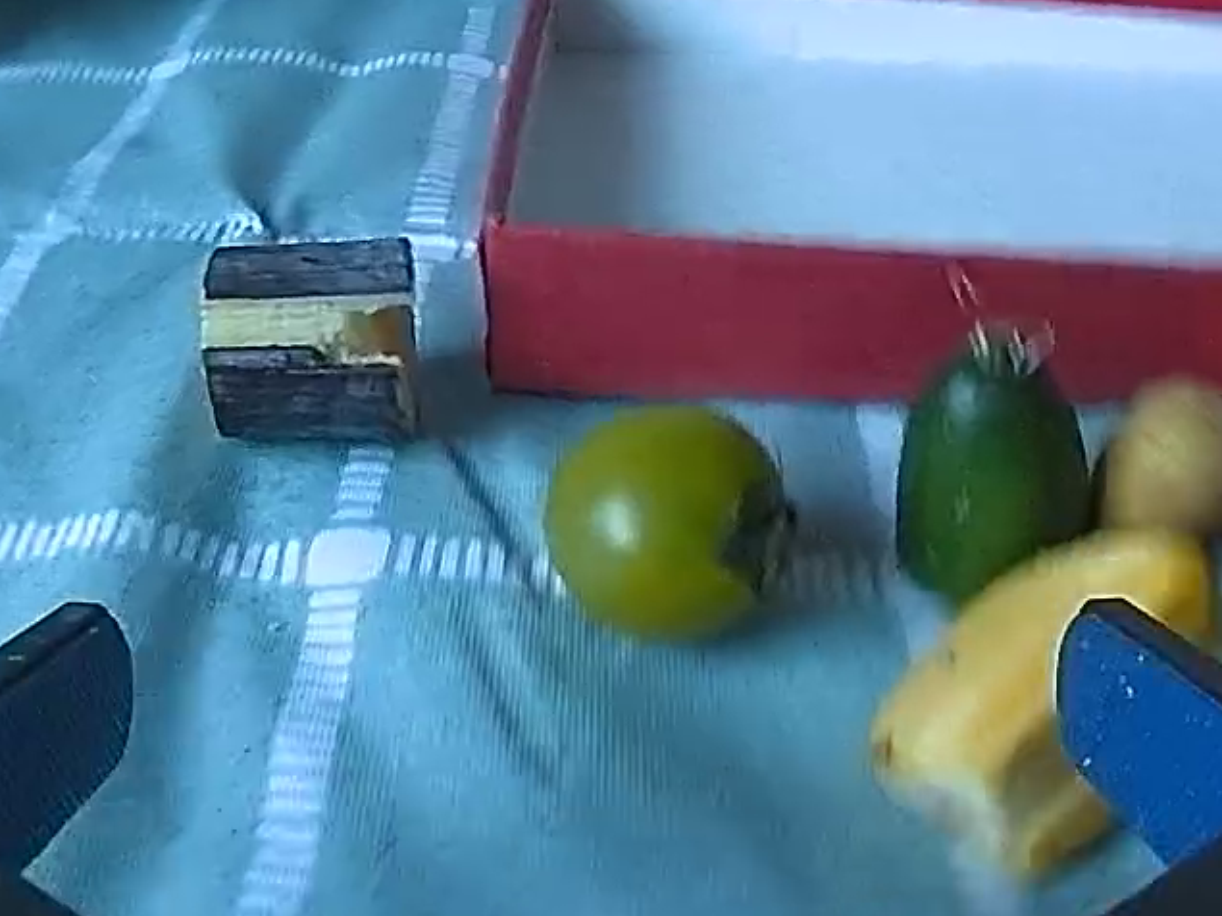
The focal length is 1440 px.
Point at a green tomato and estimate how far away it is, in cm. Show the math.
Position in the image: (661, 545)
Opposite edges: (543, 524), (782, 524)
Span in pixels = 782 - 543 = 239 px
Physical span ≈ 3.4 cm
Depth = focal length × physical span / span in pixels = 1440 × 3.4 / 239 = 20.5 cm
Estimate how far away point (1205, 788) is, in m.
0.10
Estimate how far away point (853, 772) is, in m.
0.19
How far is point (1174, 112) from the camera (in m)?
0.38
